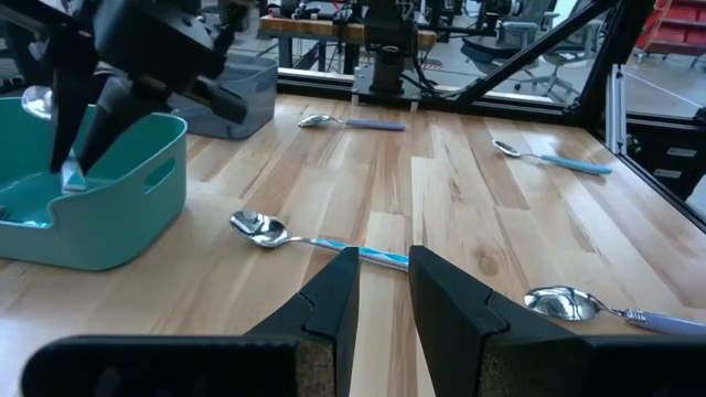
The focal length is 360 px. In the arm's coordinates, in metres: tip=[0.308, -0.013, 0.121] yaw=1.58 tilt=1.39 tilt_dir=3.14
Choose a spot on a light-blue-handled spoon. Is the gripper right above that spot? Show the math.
Light-blue-handled spoon: at (258, 226)
Spot straight below the gripper: below the image
Gap right in the image ≈ -0.085 m
Gap up in the image ≈ 0.170 m
Image right, in the arm's axes = (cos(yaw), sin(yaw)) = (cos(1.58), sin(1.58)) = (-0.009, 1.000)
Image up, in the arm's axes = (-sin(yaw), cos(yaw)) = (-1.000, -0.009)
Move = gap right × image right + gap up × image up = -0.085 × (-0.009, 1.000) + 0.170 × (-1.000, -0.009) = (-0.169, -0.087) m
Target = tip + move = (0.308, -0.013) + (-0.169, -0.087) = (0.139, -0.100) m
Distance to move = √((-0.169)² + (-0.087)²) = 0.190 m
Lined up (within 0.02 m)? 0.190 ≥ 0.02, so no
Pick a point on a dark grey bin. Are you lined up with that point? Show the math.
Dark grey bin: at (256, 83)
Spot straight below the gripper: below the image
Gap right in the image ≈ -0.139 m
Gap up in the image ≈ 0.402 m
Image right, in the arm's axes = (cos(yaw), sin(yaw)) = (cos(1.58), sin(1.58)) = (-0.009, 1.000)
Image up, in the arm's axes = (-sin(yaw), cos(yaw)) = (-1.000, -0.009)
Move = gap right × image right + gap up × image up = -0.139 × (-0.009, 1.000) + 0.402 × (-1.000, -0.009) = (-0.401, -0.143) m
Target = tip + move = (0.308, -0.013) + (-0.401, -0.143) = (-0.093, -0.156) m
Distance to move = √((-0.401)² + (-0.143)²) = 0.426 m
Lined up (within 0.02 m)? 0.426 ≥ 0.02, so no
